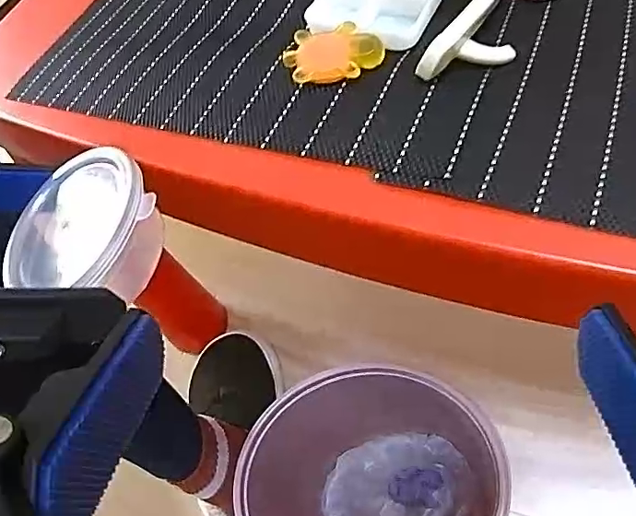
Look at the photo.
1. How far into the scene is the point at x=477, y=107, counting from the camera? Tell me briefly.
Roughly 21.3 cm.
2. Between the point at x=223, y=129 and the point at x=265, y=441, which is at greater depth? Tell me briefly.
The point at x=265, y=441.
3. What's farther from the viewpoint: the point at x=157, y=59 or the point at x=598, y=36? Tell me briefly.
The point at x=157, y=59 lies farther out.
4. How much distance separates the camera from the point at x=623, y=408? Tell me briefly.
Roughly 9.1 cm from the viewpoint.
